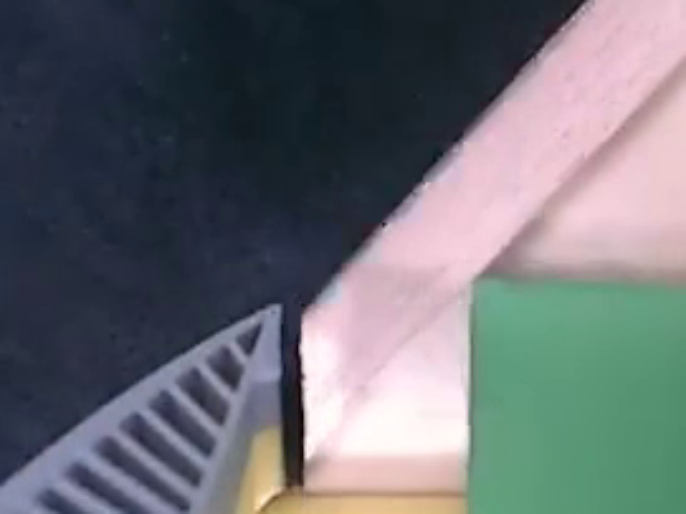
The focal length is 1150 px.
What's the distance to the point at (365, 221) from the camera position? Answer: Looks like 12.9 centimeters.
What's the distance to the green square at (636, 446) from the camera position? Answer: Looks like 12.3 centimeters.
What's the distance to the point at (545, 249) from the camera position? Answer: Looks like 12.6 centimeters.
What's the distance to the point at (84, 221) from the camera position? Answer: Looks like 13.4 centimeters.
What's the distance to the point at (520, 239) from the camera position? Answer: Looks like 12.6 centimeters.
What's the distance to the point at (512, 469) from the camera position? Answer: Looks like 12.5 centimeters.
